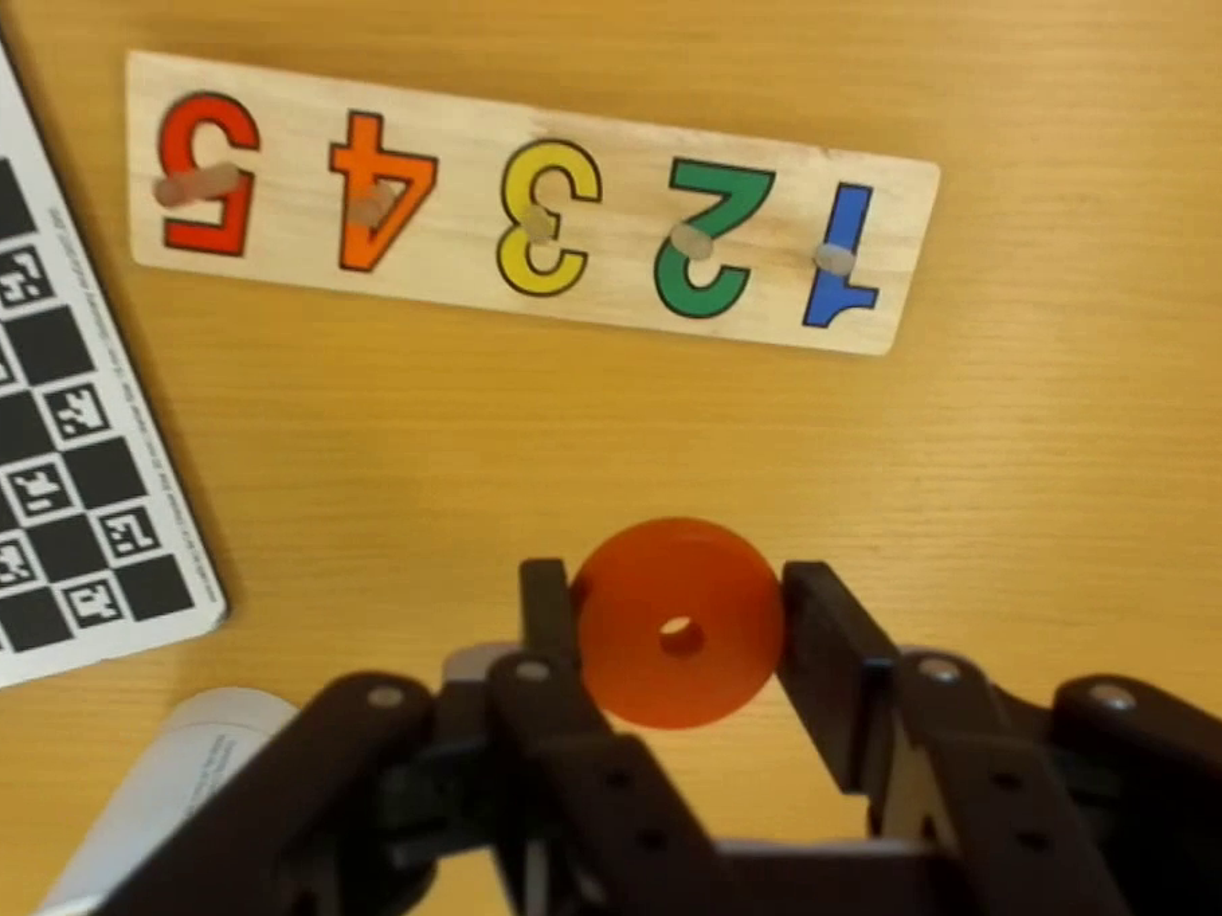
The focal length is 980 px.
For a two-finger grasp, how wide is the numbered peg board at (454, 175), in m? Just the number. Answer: 0.053
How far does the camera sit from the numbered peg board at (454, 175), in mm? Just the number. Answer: 261
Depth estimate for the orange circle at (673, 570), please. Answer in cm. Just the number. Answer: 15.8
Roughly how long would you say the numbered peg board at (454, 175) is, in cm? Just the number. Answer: 21.4
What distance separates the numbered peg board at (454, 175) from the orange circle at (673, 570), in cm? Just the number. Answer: 14.6
